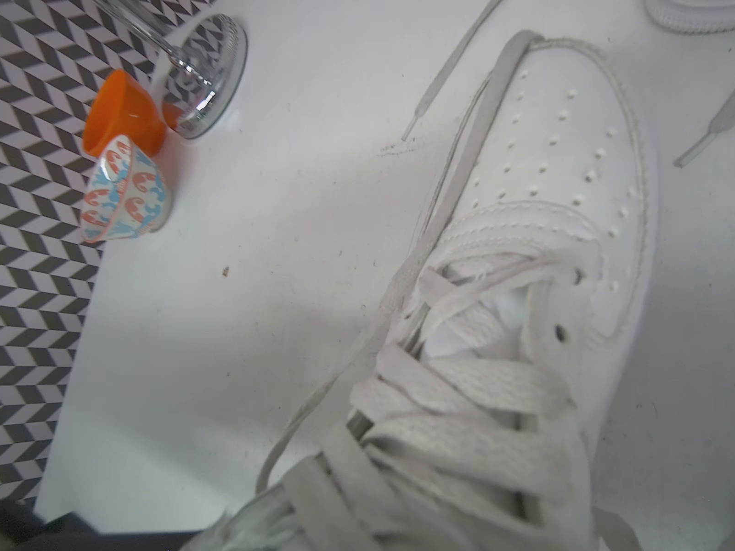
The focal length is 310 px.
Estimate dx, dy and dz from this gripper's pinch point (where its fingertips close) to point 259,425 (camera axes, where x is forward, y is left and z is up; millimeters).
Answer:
(148, 94, -54)

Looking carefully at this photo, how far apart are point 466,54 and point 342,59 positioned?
4.80 inches

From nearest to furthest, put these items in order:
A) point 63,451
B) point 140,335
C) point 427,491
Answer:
point 427,491 → point 140,335 → point 63,451

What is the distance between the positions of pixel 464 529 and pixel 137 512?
0.374m

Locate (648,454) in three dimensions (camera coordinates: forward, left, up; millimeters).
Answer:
(117, -116, -69)

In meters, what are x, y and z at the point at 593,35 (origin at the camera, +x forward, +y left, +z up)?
(0.166, -0.124, 0.123)

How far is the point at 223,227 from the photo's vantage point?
0.323 m

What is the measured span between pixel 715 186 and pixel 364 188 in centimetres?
19.0

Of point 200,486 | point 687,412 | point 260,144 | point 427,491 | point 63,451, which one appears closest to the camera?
point 427,491

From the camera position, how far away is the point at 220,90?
37.5 centimetres

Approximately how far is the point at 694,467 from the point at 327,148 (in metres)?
0.284

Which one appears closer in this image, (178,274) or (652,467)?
(652,467)

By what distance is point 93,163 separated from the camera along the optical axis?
533mm

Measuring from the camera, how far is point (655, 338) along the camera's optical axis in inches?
4.87

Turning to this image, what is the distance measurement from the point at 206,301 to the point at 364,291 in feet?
0.592

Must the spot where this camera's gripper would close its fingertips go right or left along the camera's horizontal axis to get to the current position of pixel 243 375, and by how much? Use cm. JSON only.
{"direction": "left", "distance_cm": 11.3}

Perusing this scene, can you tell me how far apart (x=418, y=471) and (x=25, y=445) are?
27.72 inches

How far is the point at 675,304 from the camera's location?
0.123 m

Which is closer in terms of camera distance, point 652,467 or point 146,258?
point 652,467

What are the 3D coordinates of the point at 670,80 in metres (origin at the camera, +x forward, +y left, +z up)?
(0.141, -0.145, 0.088)

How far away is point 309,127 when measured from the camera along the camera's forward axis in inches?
11.39

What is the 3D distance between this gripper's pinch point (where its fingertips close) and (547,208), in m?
0.087

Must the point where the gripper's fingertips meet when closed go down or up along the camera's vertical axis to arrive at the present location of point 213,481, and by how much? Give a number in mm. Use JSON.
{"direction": "down", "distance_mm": 103}

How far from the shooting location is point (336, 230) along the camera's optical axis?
0.802 ft

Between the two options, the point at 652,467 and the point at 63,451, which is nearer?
the point at 652,467

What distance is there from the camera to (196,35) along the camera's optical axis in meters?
0.401

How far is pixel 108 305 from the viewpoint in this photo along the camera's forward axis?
0.441 meters
